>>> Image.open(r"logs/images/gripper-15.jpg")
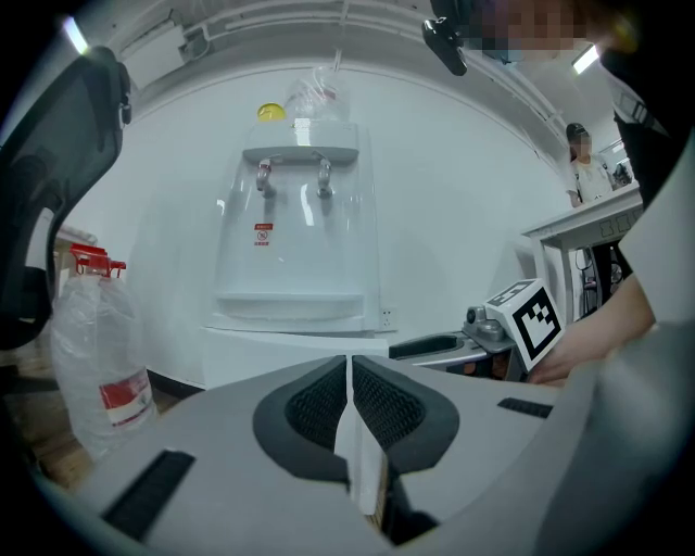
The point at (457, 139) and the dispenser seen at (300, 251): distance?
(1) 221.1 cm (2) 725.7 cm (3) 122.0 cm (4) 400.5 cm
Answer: 3
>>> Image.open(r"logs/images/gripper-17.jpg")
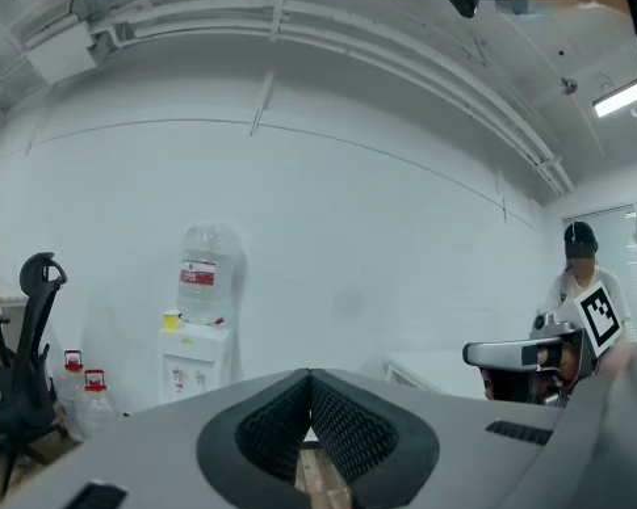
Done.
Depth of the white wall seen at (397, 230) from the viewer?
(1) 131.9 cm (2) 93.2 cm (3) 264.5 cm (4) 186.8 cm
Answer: 1
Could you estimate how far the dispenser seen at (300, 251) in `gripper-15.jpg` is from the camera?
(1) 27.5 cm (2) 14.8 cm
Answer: 1
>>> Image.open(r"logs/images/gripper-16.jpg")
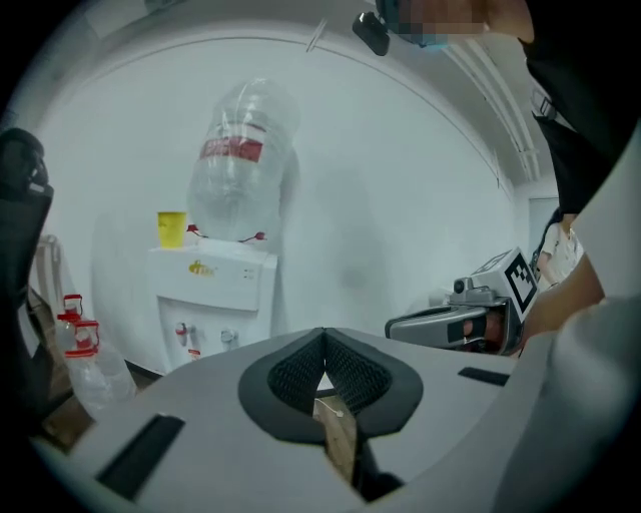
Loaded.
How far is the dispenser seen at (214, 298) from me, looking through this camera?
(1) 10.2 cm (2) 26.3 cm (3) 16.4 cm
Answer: 2
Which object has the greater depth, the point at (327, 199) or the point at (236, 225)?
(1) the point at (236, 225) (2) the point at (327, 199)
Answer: 2
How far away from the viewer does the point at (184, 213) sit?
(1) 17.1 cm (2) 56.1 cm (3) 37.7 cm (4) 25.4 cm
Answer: 4
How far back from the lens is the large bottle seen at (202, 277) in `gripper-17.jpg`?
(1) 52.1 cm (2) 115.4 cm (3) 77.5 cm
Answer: 3
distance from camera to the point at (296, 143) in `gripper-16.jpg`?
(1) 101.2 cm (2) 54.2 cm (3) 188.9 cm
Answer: 2
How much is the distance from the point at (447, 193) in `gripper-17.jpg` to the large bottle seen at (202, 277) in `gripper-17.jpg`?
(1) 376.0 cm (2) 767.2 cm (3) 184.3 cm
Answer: 3
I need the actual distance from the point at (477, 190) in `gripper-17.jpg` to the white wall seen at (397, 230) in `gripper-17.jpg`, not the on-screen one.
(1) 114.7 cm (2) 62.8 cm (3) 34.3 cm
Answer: 1
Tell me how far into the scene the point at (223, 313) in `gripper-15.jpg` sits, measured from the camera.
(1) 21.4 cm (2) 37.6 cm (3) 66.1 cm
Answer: 1
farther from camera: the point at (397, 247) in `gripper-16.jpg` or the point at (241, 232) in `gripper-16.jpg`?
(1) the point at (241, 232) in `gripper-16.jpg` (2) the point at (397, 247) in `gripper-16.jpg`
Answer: 2
